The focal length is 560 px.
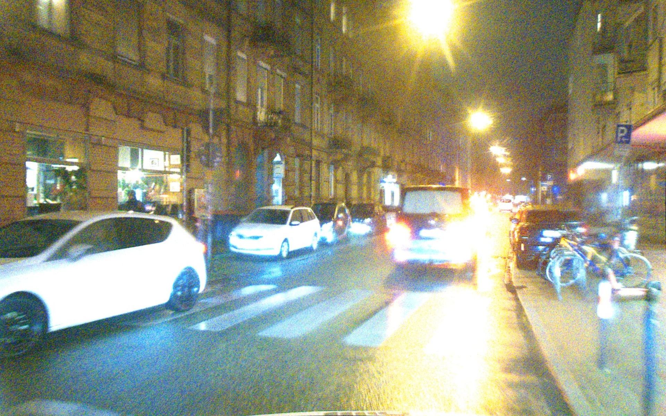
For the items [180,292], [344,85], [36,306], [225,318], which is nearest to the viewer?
[36,306]

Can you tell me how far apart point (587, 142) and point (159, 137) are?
12670 mm

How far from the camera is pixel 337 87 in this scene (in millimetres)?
33939

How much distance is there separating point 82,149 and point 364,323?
1104cm

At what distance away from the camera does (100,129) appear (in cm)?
1528

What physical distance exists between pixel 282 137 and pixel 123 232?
1909cm

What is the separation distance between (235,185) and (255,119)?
3.37 m

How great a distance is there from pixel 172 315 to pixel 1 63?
27.3ft

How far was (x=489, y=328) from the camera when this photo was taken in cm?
715

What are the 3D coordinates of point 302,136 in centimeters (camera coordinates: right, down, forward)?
(-189, -345, 2977)

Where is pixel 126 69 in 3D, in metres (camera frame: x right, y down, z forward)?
(-6.22, -3.78, 16.42)

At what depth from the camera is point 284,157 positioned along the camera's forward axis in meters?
27.9

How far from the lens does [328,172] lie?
34014 mm

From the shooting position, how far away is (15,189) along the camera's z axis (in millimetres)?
12668

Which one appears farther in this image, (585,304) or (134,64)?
(134,64)

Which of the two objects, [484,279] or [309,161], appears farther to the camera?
[309,161]

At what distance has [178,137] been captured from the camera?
62.9ft

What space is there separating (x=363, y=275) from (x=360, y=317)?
14.6 feet

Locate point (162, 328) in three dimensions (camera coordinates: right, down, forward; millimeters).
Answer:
(-2269, 1528, 7238)

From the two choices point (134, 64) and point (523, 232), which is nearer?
point (523, 232)

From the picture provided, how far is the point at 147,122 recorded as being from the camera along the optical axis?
1738cm

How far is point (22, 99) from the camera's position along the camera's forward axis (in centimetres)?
1287

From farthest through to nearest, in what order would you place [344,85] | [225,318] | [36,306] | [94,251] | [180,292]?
[344,85], [180,292], [225,318], [94,251], [36,306]
